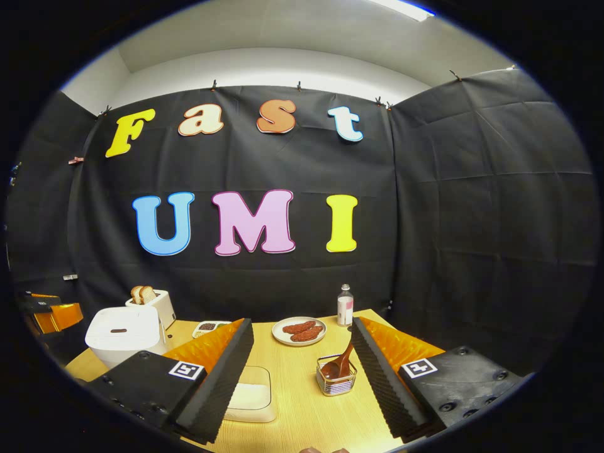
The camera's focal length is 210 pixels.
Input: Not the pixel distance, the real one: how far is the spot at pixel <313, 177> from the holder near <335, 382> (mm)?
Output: The distance of the spot at pixel <313, 177> from the holder near <335, 382> is about 915 millimetres.
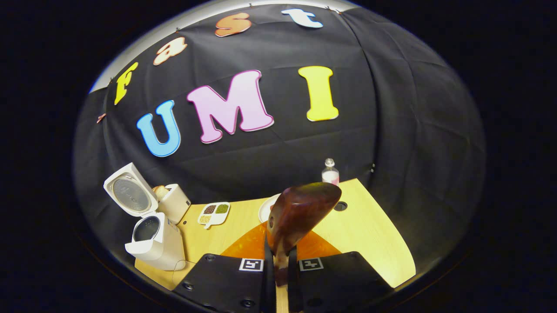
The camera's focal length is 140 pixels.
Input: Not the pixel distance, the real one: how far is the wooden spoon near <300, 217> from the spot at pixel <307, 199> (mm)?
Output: The distance of the wooden spoon near <300, 217> from the spot at pixel <307, 199> is about 12 millimetres.
